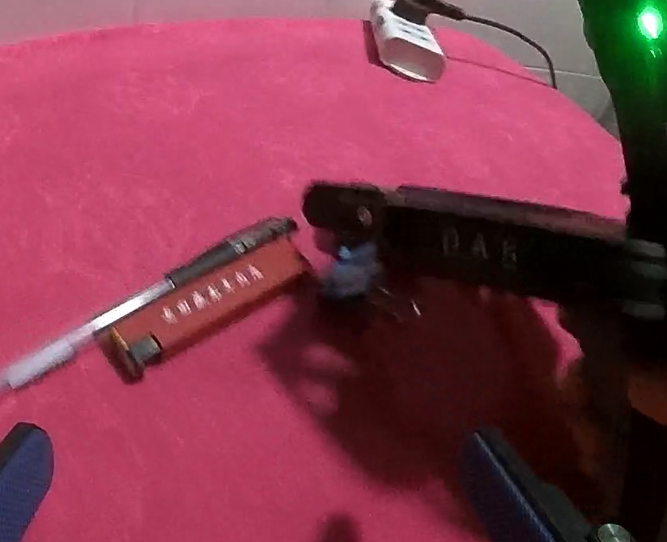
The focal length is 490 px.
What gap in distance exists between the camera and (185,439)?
0.137m

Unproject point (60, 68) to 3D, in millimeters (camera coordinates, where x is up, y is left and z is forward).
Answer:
(127, 161, 247)

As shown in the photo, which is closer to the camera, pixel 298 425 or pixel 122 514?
pixel 122 514

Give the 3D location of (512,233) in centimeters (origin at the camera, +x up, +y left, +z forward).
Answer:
(0.9, -4.4, 11.6)

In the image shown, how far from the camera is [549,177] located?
34.4 centimetres

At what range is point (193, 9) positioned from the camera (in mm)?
337

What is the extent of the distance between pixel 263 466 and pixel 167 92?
215 millimetres

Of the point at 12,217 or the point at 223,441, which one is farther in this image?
the point at 12,217

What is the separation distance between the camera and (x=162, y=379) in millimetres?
147

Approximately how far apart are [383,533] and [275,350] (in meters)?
0.073

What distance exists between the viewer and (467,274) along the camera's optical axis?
124mm

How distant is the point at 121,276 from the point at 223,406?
6.2 cm

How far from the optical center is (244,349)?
16.5 centimetres

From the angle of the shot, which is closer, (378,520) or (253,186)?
(378,520)

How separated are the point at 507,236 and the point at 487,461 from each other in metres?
0.054

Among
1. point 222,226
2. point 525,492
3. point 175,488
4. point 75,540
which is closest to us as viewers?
point 525,492

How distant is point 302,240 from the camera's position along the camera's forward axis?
210 mm

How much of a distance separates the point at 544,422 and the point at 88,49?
0.334 m

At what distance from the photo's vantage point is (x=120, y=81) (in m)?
0.254

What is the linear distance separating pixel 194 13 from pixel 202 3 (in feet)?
0.033

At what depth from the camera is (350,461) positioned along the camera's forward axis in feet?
0.495

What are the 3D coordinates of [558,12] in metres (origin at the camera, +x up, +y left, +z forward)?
(0.440, -0.401, 0.697)

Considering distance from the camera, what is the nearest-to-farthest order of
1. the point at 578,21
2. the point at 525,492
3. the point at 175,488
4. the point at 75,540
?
the point at 525,492
the point at 75,540
the point at 175,488
the point at 578,21
